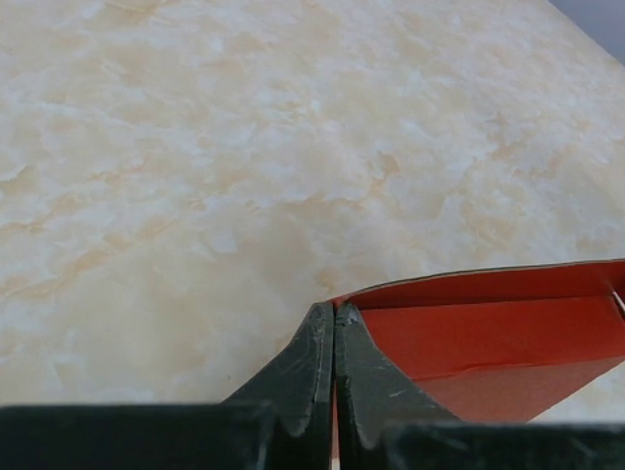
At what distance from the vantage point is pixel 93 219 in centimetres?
24.9

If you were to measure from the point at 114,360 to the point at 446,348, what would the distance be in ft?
0.433

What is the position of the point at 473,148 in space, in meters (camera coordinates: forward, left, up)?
(0.386, -0.121, 0.065)

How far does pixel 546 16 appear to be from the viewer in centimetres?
62.3

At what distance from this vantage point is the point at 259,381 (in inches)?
3.53

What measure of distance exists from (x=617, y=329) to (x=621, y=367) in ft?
0.433

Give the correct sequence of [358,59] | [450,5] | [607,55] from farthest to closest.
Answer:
[607,55] → [450,5] → [358,59]

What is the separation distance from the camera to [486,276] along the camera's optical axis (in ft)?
0.544

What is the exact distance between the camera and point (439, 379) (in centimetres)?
15.7

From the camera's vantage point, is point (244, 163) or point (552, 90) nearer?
point (244, 163)

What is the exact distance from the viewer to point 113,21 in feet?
1.154

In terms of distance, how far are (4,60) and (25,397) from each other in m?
0.202

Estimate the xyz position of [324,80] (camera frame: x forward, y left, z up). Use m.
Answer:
(0.384, -0.009, 0.113)

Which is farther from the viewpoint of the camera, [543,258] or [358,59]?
[358,59]

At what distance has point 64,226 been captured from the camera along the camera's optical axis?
242 mm

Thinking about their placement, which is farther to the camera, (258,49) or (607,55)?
(607,55)

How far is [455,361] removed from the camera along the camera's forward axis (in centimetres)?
15.9

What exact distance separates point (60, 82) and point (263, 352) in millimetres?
197

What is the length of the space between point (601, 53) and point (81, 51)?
57.0 cm

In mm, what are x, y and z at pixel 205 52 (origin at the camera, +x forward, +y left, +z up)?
(361, 73, 125)

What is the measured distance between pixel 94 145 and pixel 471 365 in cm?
22.1

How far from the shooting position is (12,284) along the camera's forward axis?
217 mm

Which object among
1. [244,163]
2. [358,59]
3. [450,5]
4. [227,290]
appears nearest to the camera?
[227,290]
